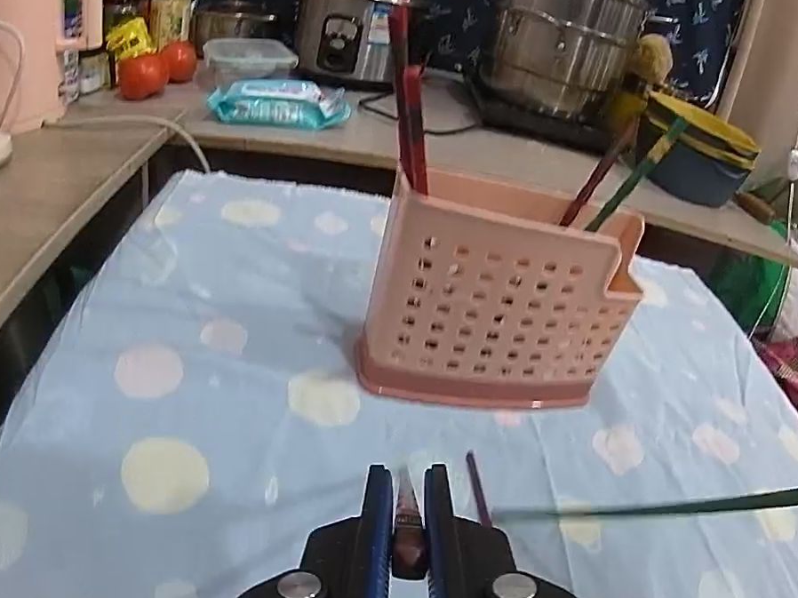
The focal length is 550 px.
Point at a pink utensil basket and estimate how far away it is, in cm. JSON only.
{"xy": [502, 308], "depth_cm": 34.1}
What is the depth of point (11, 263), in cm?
33.3
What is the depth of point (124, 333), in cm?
36.0
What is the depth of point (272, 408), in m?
0.34
